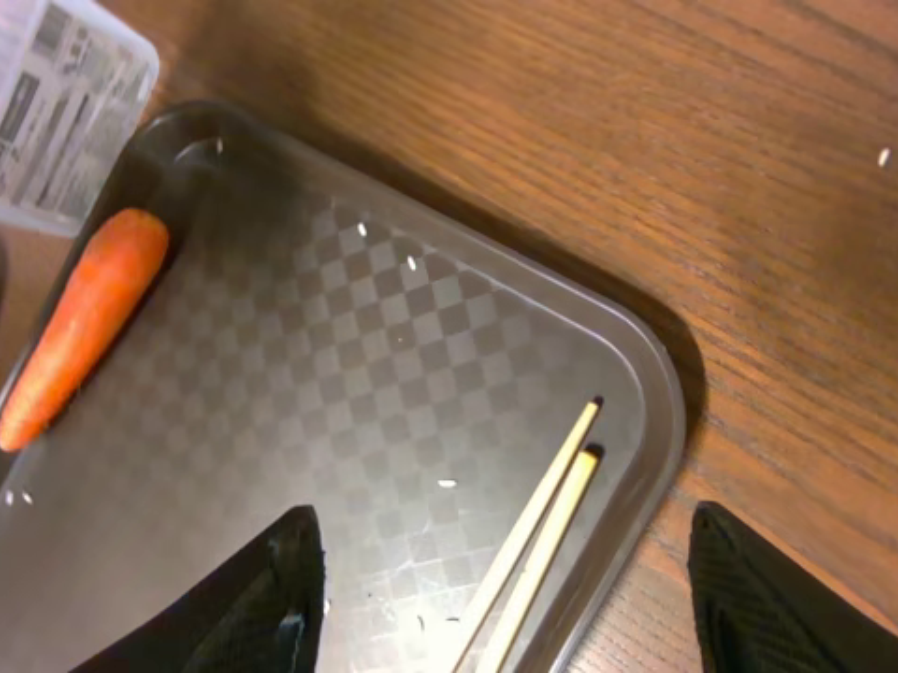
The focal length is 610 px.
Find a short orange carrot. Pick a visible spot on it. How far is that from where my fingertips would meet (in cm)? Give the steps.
Where the fingertips would meet: at (511, 556), depth ≈ 9.5 cm
Short orange carrot: at (120, 260), depth ≈ 28.1 cm
Ahead = object depth - fingertip depth = 28.1 - 9.5 = 18.6 cm
Right of the fingertips ≈ -18.3 cm
Down from the fingertips ≈ -6.9 cm
Total distance = √(ahead² + right² + down²) = √(18.6² + (-18.3)² + (-6.9)²) = 27.0 cm
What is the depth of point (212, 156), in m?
0.304
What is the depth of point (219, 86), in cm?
30.9
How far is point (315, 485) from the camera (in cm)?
26.7
